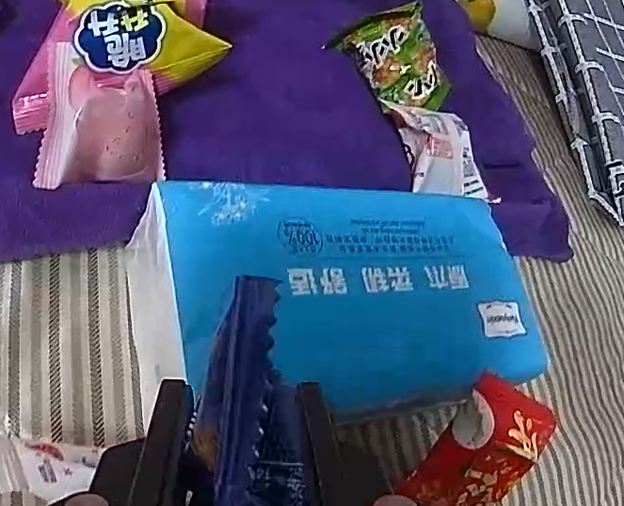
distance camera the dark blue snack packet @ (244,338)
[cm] approx. 10.9 cm
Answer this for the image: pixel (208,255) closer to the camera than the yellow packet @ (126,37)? yes
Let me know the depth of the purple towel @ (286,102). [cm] approx. 31.4 cm
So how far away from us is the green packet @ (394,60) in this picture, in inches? approx. 12.8 in
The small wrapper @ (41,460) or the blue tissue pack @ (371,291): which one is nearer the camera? the small wrapper
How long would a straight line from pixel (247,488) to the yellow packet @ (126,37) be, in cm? approx. 20.6 cm
